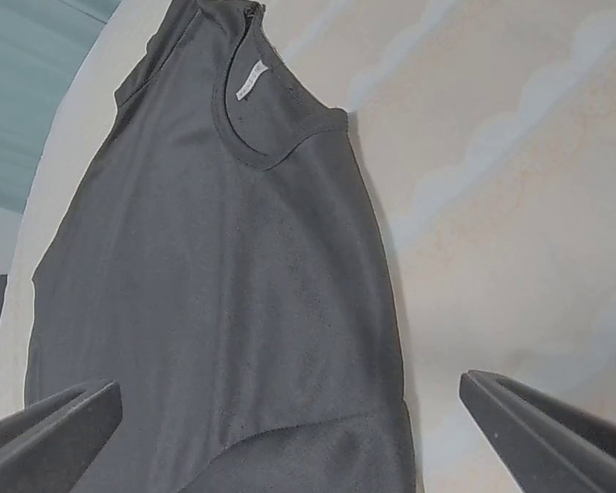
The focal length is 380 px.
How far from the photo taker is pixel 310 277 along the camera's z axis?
17.6 centimetres

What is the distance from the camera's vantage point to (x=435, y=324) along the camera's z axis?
0.443 ft

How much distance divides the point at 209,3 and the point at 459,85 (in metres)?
0.299

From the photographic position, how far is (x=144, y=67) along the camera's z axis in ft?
1.324

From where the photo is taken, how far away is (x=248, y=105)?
0.811ft

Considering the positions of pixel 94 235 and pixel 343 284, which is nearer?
pixel 343 284

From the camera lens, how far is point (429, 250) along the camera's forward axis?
14.3 centimetres

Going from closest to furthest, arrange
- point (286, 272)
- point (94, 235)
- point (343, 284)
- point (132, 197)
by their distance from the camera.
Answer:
point (343, 284) < point (286, 272) < point (132, 197) < point (94, 235)

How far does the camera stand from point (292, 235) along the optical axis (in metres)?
0.191

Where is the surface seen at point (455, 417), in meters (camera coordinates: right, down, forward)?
(0.051, 0.059, 0.123)

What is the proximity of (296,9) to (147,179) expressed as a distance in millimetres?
207

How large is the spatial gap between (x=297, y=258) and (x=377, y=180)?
0.176ft

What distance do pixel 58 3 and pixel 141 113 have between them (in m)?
1.492

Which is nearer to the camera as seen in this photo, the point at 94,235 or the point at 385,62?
the point at 385,62

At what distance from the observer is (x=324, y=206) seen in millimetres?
180

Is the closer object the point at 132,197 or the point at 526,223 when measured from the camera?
the point at 526,223

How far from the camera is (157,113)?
0.364m

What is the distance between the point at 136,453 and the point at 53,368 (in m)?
0.259

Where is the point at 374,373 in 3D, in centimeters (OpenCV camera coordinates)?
(2.5, 4.8, 14.0)

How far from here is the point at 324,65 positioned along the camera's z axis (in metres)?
0.209

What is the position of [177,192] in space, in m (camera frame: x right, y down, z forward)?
(-0.105, -0.042, 0.290)

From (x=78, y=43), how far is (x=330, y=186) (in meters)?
1.873

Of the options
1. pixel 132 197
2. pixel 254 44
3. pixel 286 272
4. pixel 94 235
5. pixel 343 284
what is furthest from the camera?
pixel 94 235
